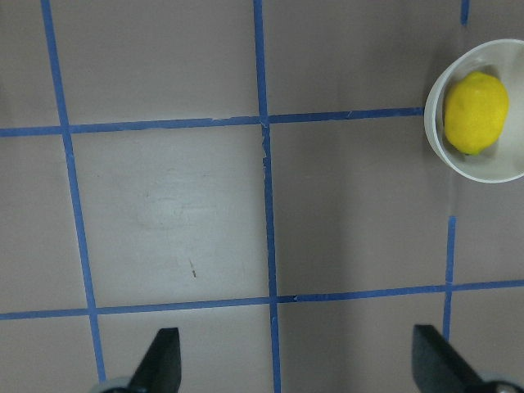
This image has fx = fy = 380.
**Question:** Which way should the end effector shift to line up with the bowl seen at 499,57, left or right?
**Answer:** right

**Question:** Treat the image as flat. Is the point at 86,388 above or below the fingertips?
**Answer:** below

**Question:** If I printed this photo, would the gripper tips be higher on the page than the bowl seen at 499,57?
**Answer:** no

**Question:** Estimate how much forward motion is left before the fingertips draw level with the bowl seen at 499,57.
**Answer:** 0.282 meters

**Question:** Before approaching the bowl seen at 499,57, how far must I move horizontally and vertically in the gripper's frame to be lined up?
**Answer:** 0.252 meters to the right, then 0.186 meters up

